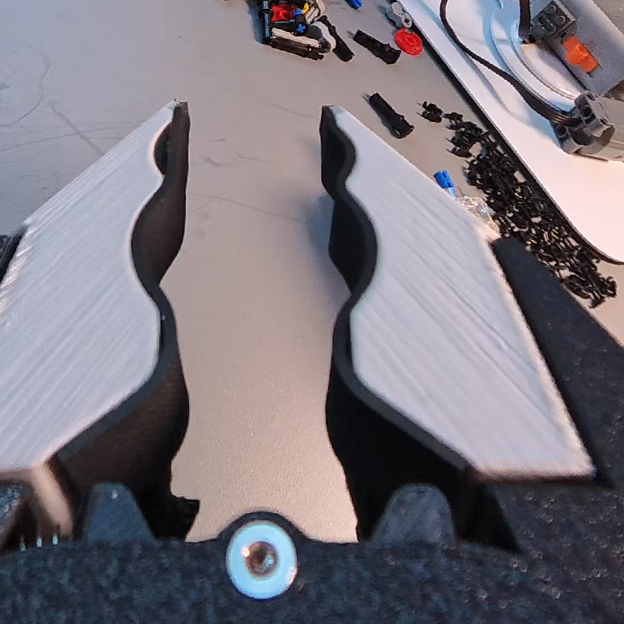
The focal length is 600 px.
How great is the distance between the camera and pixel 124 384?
2.89 inches

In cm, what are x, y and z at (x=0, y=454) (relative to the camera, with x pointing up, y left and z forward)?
(-1.4, 3.4, 6.7)

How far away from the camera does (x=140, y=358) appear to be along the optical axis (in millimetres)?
76

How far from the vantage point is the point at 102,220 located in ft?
0.309

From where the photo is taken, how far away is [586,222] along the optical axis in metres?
0.294

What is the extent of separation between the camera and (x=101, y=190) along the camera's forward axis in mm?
100

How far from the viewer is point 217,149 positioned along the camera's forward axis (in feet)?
0.690

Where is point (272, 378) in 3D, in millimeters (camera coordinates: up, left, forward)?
(-18, 13, 190)

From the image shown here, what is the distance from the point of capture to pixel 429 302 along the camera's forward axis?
0.087 metres

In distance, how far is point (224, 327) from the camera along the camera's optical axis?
0.616ft

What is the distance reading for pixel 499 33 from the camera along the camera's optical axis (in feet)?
1.066
